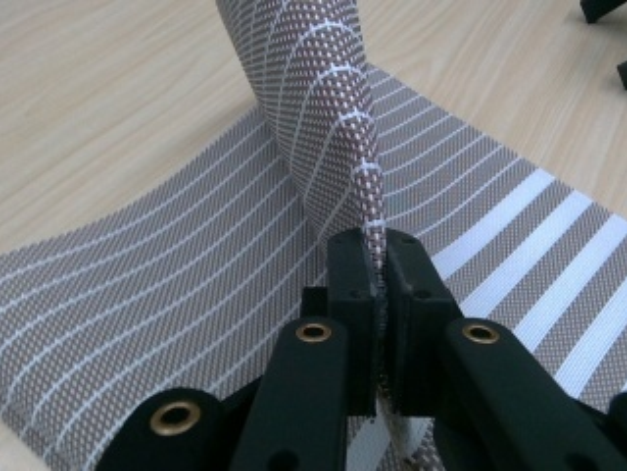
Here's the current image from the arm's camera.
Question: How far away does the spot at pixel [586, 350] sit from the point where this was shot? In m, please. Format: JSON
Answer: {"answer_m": 0.179}

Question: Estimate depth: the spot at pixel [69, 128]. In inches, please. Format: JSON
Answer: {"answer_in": 10.4}

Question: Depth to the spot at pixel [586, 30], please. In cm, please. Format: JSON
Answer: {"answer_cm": 32.5}

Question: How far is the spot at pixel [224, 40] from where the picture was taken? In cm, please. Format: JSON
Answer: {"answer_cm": 31.9}

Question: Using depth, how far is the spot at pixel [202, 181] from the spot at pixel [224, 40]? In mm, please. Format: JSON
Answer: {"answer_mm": 143}

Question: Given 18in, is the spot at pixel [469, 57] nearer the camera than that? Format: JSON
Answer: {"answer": true}

